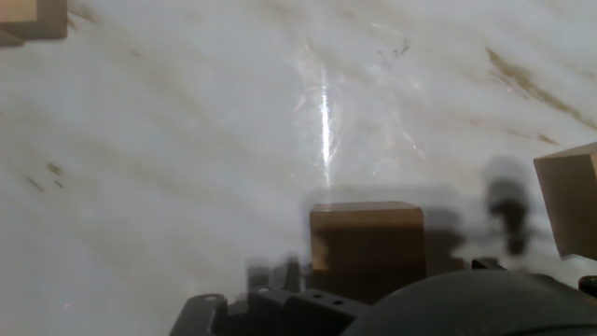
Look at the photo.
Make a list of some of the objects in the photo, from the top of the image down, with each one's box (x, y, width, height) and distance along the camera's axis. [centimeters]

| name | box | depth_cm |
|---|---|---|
| brown wooden block | [0, 30, 24, 17] | 27.9 |
| brown wooden block | [535, 143, 62, 116] | 23.4 |
| brown wooden block | [311, 202, 114, 101] | 21.1 |

